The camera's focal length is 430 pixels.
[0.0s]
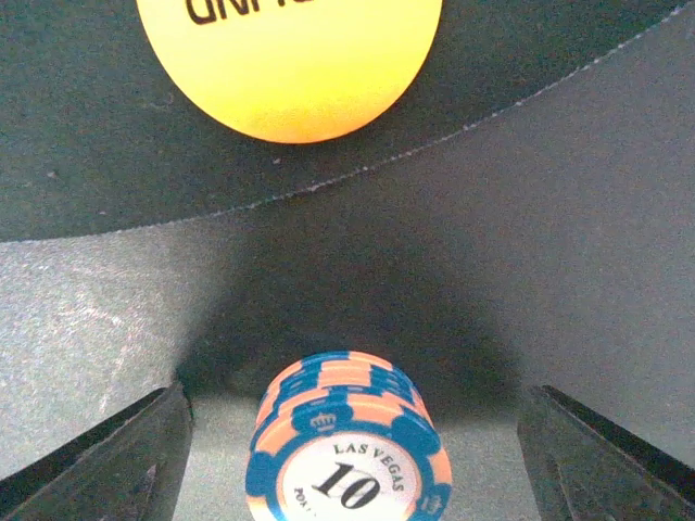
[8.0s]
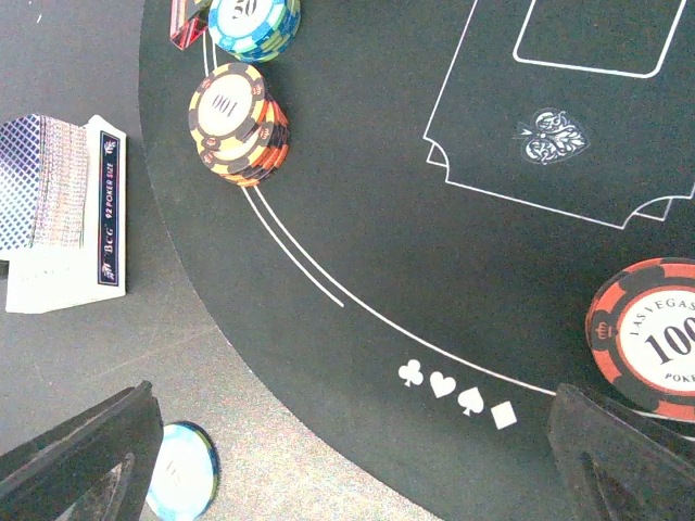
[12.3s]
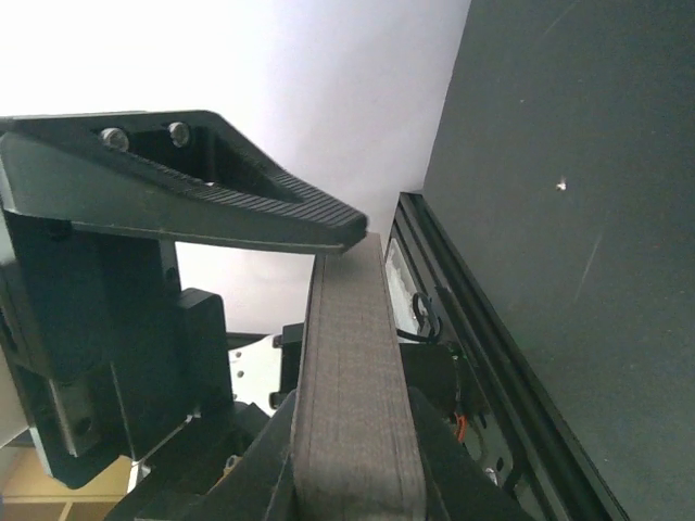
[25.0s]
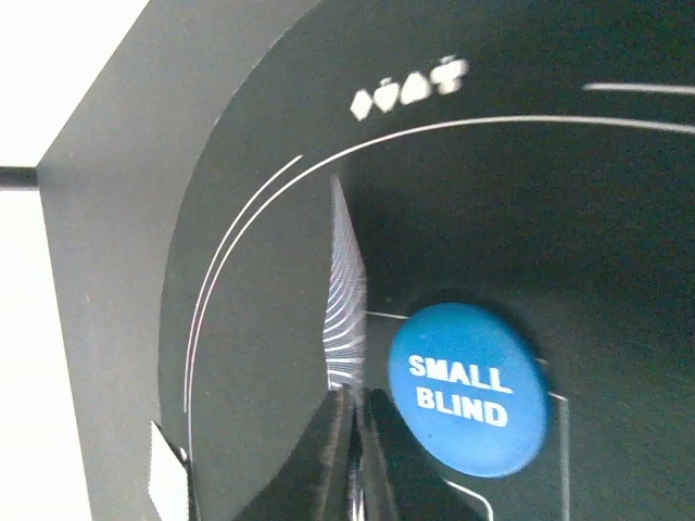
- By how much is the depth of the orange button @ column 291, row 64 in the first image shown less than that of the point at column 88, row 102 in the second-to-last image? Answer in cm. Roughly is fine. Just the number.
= 44
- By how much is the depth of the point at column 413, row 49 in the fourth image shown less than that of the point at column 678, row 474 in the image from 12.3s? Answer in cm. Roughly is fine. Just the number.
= 6
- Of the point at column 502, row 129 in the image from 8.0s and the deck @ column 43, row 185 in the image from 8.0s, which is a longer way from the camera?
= deck @ column 43, row 185 in the image from 8.0s
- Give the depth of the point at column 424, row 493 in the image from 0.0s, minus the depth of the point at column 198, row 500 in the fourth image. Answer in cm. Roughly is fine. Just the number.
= -20
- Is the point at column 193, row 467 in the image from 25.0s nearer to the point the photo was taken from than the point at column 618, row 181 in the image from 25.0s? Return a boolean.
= false
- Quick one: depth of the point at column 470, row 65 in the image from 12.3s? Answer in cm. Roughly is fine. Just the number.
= 41
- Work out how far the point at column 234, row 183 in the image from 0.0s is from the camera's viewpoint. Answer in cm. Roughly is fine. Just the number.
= 8
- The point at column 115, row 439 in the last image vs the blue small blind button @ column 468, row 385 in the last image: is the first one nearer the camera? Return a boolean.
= false
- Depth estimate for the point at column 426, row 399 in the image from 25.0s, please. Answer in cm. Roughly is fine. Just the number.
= 12
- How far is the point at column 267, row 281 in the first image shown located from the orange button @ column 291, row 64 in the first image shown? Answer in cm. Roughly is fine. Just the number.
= 4
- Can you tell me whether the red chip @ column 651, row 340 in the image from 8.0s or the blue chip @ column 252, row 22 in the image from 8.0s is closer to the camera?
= red chip
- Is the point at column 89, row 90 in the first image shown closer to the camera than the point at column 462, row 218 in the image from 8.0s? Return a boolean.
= true
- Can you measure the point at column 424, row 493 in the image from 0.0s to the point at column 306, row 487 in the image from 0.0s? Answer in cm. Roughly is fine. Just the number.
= 2
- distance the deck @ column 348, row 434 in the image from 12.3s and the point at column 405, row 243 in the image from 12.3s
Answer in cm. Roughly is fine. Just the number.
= 52
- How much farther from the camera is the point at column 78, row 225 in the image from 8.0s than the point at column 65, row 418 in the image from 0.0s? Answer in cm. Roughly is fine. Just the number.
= 11
